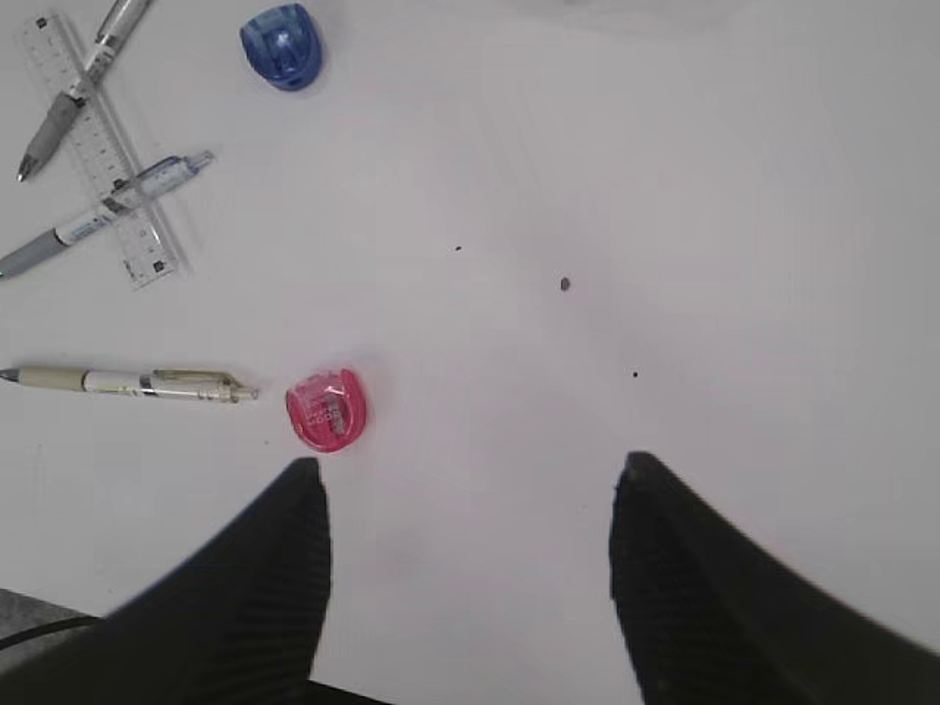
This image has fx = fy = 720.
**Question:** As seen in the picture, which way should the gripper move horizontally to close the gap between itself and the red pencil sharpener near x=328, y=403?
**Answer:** left

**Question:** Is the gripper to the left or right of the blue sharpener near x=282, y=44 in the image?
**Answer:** right

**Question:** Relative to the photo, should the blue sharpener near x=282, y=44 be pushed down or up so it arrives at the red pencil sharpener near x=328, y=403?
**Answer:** down

